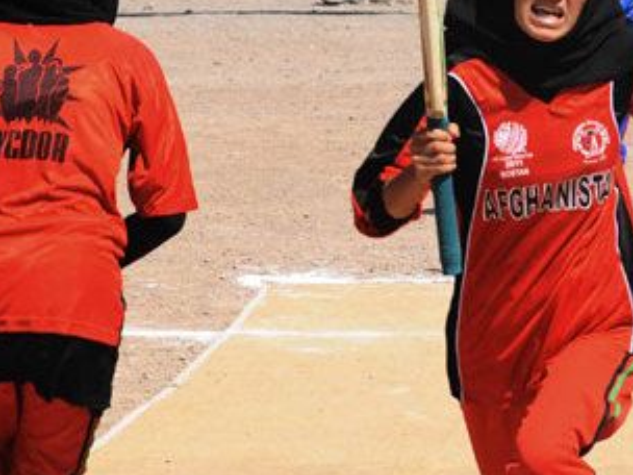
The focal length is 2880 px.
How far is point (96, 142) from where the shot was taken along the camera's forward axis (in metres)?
6.42

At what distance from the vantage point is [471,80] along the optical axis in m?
6.25

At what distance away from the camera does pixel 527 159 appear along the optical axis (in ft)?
20.3

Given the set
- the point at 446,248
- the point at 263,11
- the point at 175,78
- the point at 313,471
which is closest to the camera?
the point at 446,248

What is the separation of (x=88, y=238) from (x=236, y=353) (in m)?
4.39

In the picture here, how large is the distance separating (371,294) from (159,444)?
2.97 m

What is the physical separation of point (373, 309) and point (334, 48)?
987cm

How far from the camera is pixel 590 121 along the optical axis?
6.25 metres

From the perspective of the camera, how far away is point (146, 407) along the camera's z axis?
981 cm

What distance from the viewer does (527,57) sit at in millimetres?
6219

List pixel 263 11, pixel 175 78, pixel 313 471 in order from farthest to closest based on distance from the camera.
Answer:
pixel 263 11 > pixel 175 78 > pixel 313 471

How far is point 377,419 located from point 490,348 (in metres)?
3.30

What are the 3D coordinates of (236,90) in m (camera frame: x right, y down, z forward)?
(-0.53, -0.96, 18.87)

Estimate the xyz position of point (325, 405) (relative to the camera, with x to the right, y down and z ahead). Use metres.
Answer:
(0.03, 0.57, 9.85)

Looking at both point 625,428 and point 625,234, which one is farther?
point 625,428

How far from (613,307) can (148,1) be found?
19.8 meters

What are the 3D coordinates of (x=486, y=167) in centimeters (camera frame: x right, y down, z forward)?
(37, -15, 622)

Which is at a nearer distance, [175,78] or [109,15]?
[109,15]

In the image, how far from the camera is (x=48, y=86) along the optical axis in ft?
21.0

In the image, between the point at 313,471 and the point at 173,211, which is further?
the point at 313,471

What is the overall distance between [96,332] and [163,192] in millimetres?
374

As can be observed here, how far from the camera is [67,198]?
6.41 meters

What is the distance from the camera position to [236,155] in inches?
629
